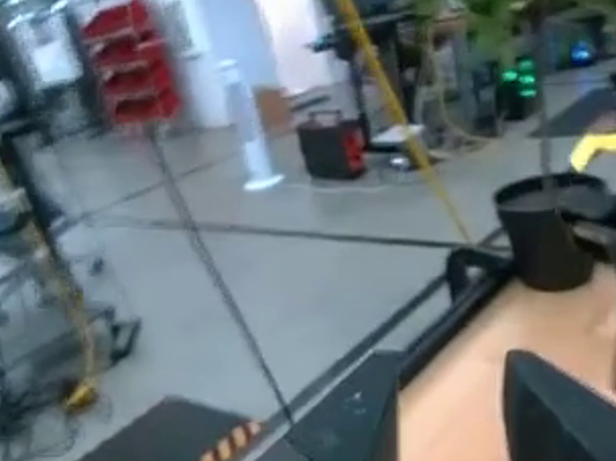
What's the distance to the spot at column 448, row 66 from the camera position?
Roughly 490 cm.
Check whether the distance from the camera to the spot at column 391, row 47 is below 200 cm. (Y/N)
N
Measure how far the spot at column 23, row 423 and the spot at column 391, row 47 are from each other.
342 cm or so.
